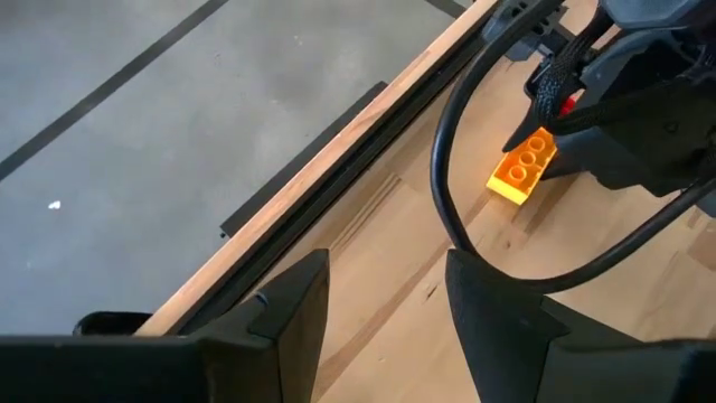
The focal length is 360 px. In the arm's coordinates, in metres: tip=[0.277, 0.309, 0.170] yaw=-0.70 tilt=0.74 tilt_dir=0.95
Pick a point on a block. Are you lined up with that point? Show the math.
Block: at (523, 168)
Spot straight below the gripper: (394, 318)
Error right in the image ≈ 0.107 m
Error up in the image ≈ 0.111 m
Image right, in the arm's axes = (cos(yaw), sin(yaw)) = (cos(-0.70), sin(-0.70)) = (0.765, -0.644)
Image up, in the arm's axes = (-sin(yaw), cos(yaw)) = (0.644, 0.765)
Move = error right × image right + error up × image up = 0.107 × (0.765, -0.644) + 0.111 × (0.644, 0.765) = (0.153, 0.016) m
New position = tip + move = (0.277, 0.309) + (0.153, 0.016) = (0.430, 0.325) m
Distance to move = √(0.153² + 0.016²) = 0.154 m
Lined up (within 0.02 m)? 0.154 ≥ 0.02, so no
